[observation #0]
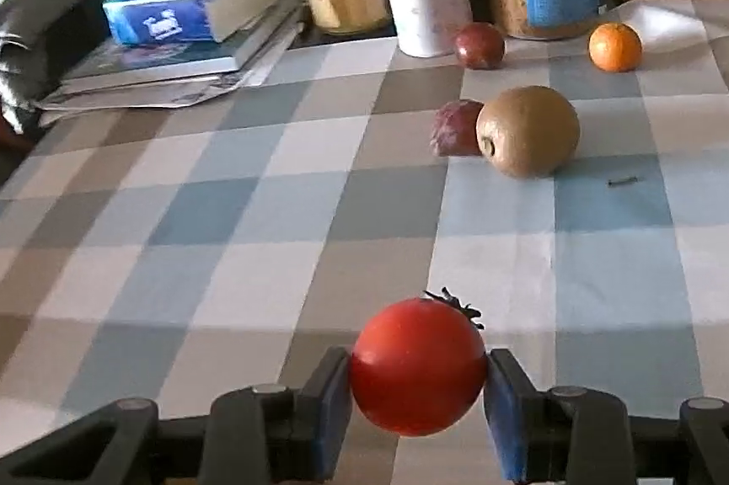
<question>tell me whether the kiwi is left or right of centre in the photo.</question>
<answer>right</answer>
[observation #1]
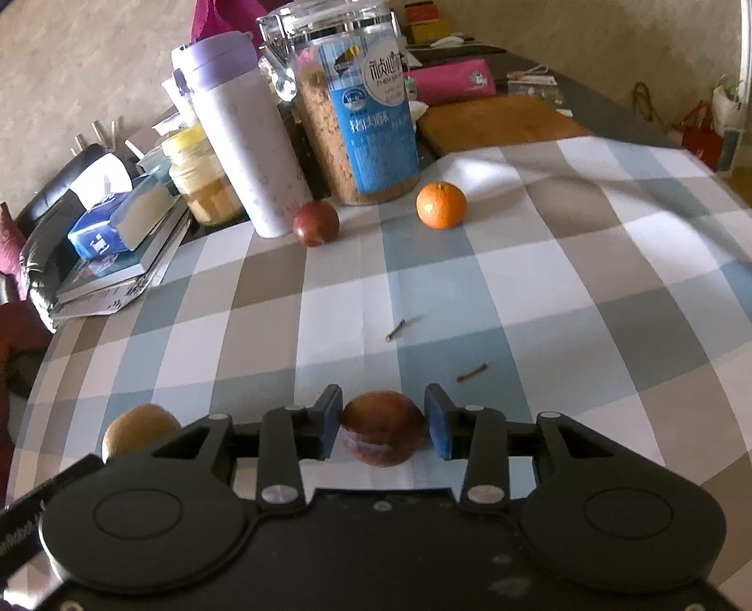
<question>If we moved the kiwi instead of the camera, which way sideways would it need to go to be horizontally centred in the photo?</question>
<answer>right</answer>
